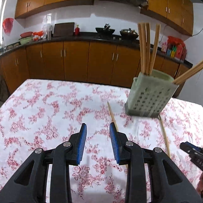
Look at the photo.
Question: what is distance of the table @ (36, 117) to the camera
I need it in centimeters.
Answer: 23.8 cm

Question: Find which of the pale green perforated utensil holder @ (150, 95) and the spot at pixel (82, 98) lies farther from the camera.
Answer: The spot at pixel (82, 98)

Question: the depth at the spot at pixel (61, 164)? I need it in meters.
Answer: 0.055 m

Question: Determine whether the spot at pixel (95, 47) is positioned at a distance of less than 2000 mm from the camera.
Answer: Yes

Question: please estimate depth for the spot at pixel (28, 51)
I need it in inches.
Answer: 44.1 in

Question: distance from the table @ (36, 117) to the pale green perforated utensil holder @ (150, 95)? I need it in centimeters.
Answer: 33.7 cm

